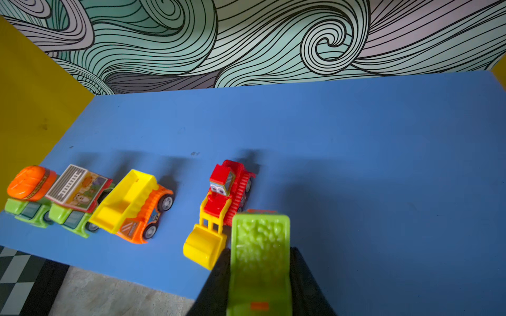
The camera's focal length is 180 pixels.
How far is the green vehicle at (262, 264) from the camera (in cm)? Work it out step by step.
Actual size ~ 2.5 cm
Edges: (230, 264), (290, 264)
Size in the image = 290 - 230 = 60 px
Depth = focal length * actual size / size in the image = 180 * 2.5 / 60 = 7.5 cm
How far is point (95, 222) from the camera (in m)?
0.128
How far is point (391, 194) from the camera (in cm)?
12.8
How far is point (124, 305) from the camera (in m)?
0.258
